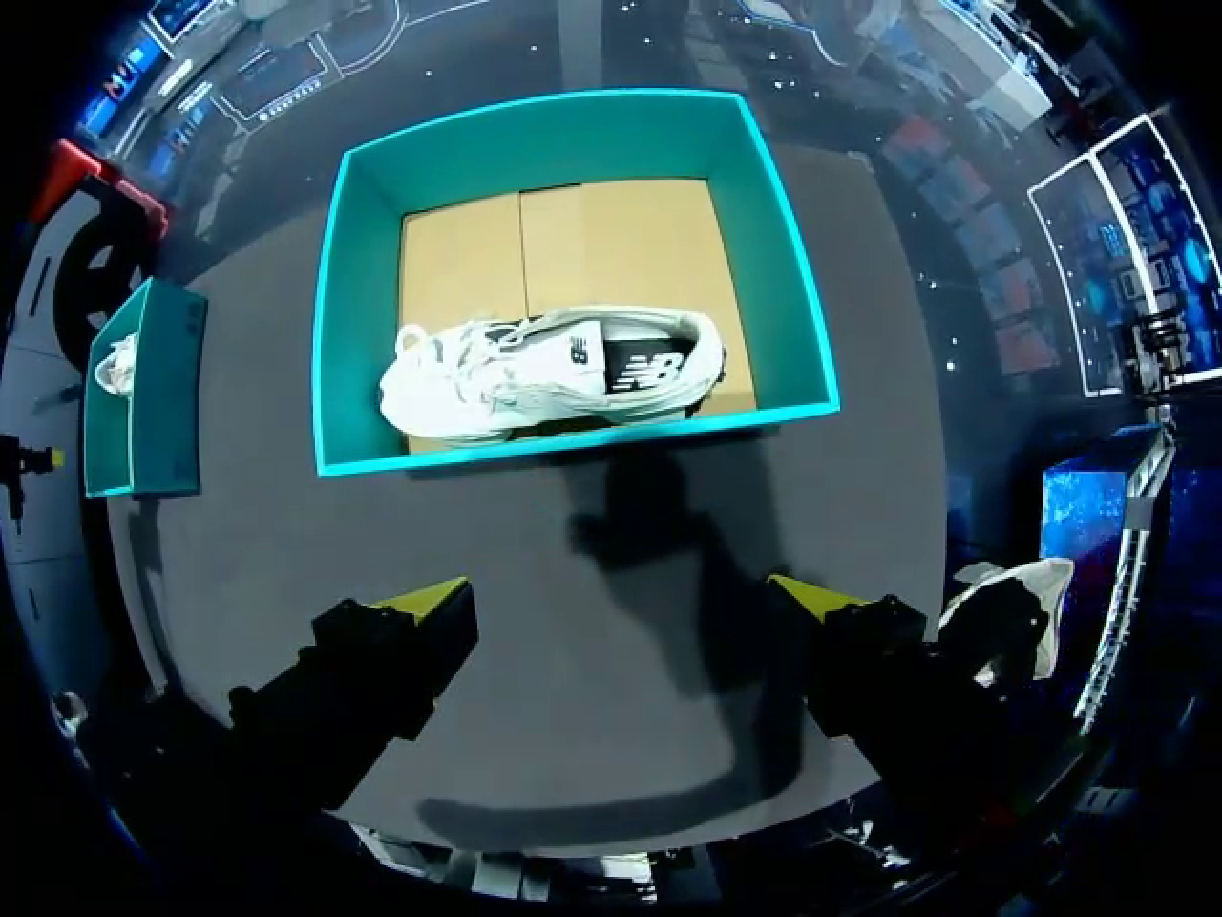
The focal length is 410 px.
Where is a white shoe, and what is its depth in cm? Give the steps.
Pixel: (545, 375)
Edge pixels: (545, 314), (557, 420)
Apparent size = √((557 − 545)² + (420 − 314)²) = 107 px
Physical size ≈ 7.7 cm
Depth = focal length × physical size ÷ apparent size = 410 × 7.7 ÷ 107 = 29.5 cm
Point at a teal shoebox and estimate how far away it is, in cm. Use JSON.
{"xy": [573, 107], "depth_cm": 26.3}
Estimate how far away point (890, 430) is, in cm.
39.5
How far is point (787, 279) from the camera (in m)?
0.273
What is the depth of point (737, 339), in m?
0.385
